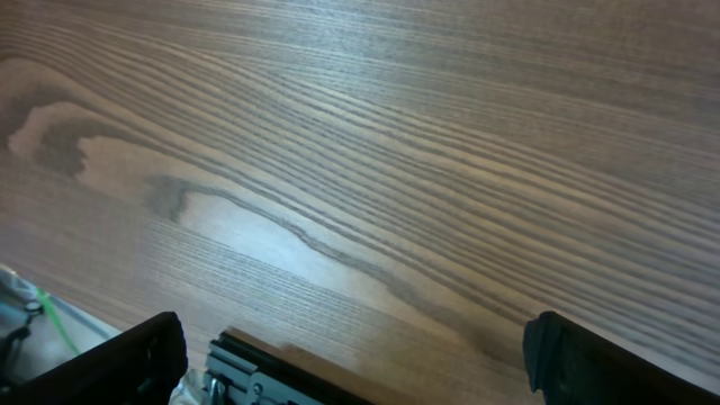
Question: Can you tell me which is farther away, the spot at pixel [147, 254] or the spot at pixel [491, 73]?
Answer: It would be the spot at pixel [147, 254].

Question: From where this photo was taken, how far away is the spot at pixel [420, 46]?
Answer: The depth is 9.5 inches.

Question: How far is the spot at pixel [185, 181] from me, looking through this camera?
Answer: I'd say 12.5 inches.

